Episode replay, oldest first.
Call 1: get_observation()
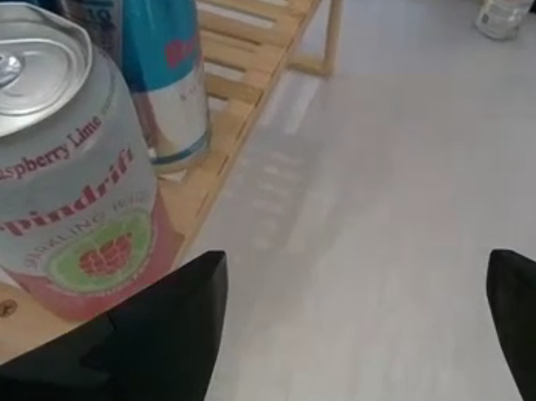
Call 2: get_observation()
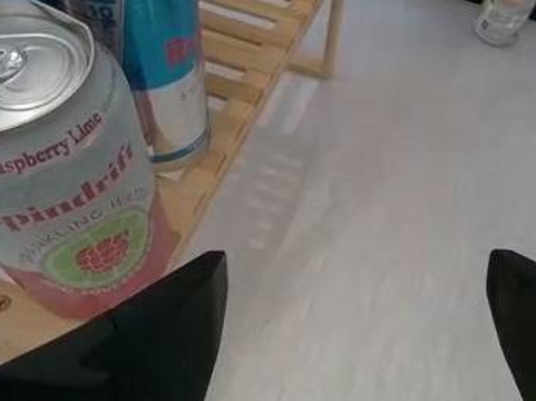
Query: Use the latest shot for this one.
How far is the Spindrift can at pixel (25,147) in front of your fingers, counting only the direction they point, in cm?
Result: 2.5 cm
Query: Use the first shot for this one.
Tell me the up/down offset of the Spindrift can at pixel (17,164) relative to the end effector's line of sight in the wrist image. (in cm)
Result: up 1.7 cm
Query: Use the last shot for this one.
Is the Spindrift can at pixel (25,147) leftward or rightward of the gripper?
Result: left
